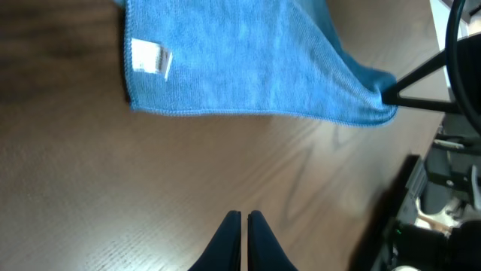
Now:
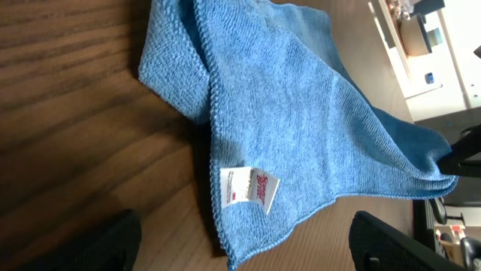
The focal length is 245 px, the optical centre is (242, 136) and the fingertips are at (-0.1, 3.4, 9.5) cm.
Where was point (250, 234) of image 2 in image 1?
[161, 97]
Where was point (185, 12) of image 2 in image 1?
out of view
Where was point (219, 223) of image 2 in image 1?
[129, 77]
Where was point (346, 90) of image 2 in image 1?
[299, 18]
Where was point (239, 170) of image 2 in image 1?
[150, 44]
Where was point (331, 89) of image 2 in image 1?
[281, 8]
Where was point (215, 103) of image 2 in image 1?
out of view
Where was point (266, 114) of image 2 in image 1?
[191, 13]
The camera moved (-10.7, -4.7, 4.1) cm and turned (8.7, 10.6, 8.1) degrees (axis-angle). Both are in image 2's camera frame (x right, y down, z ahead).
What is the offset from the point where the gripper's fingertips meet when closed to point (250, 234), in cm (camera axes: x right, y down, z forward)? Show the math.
Match in image 1: (161, 97)
Lens distortion: small
Corrected for the turn = (161, 97) rotated by (-8.7, -10.6, -8.1) degrees = (105, 149)
Disparity in x = 105 - 250 = -145 px
Pixels from centre = 105 - 242 = -137 px
Depth = (focal length * move right - pixels from centre * move ahead) / disparity = (245 * (-10.7) - (-137) * 4.1) / (-145) = (-2621.5 - (-561.7)) / (-145) = -2059.8 / (-145) = 14.2 cm
Right of the camera = (x - centre x) * depth / focal length = (250 - 242) * 14.2 / 245 = 0.5 cm
Down from the camera = (y - centre y) * depth / focal length = (234 - 136) * 14.2 / 245 = 5.7 cm
Offset = (right, down, depth) - fingertips = (0.5, 5.7, 14.2) - (-0.1, 3.4, 9.5) = (0.6, 2.3, 4.7) cm
Would closing now pinch that exact spot? no
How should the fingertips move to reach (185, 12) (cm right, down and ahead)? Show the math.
Match in image 1: out of view, so can't triangulate
Estimated depth ≈ 11.6 cm
Right of the camera = (x - centre x) * depth / focal length = (185 - 242) * 11.6 / 245 = -2.7 cm
Down from the camera = (y - centre y) * depth / focal length = (12 - 136) * 11.6 / 245 = -5.9 cm
Offset = (right, down, depth) - fingertips = (-2.7, -5.9, 11.6) - (-0.1, 3.4, 9.5) = (-2.6, -9.3, 2.1) cm
Would closing now pinch that exact spot? no
